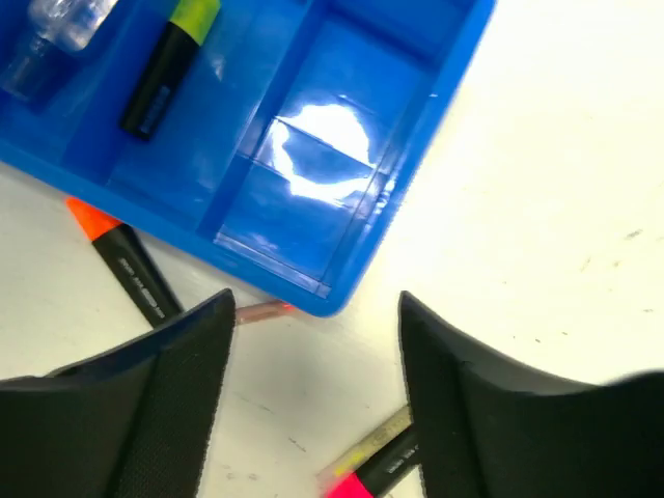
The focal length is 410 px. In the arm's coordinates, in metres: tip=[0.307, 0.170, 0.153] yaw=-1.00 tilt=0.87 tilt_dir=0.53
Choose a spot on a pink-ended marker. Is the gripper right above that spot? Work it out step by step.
Pink-ended marker: at (378, 467)
Where the gripper would land: (314, 275)
Gap right in the picture: about 0.046 m
Gap up in the picture: about -0.135 m
Picture right, in the arm's axes = (cos(yaw), sin(yaw)) = (cos(-1.00), sin(-1.00)) = (0.540, -0.841)
Picture up, in the arm's axes = (-sin(yaw), cos(yaw)) = (0.841, 0.540)
Move = gap right * picture right + gap up * picture up = 0.046 * (0.540, -0.841) + (-0.135) * (0.841, 0.540) = (-0.089, -0.112) m
New position = tip + move = (0.307, 0.170) + (-0.089, -0.112) = (0.218, 0.058) m
Length of the move = sqrt((-0.089)^2 + (-0.112)^2) = 0.143 m
Lined up (within 0.02 m)? 0.143 >= 0.02, so no
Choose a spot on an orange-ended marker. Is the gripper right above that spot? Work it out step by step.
Orange-ended marker: at (130, 265)
Where the gripper would land: (314, 275)
Gap right in the picture: about -0.122 m
Gap up in the picture: about 0.007 m
Picture right, in the arm's axes = (cos(yaw), sin(yaw)) = (cos(-1.00), sin(-1.00)) = (0.540, -0.841)
Picture up, in the arm's axes = (-sin(yaw), cos(yaw)) = (0.841, 0.540)
Move = gap right * picture right + gap up * picture up = -0.122 * (0.540, -0.841) + 0.007 * (0.841, 0.540) = (-0.060, 0.106) m
New position = tip + move = (0.307, 0.170) + (-0.060, 0.106) = (0.247, 0.276) m
Length of the move = sqrt((-0.060)^2 + 0.106^2) = 0.122 m
Lined up (within 0.02 m)? 0.122 >= 0.02, so no
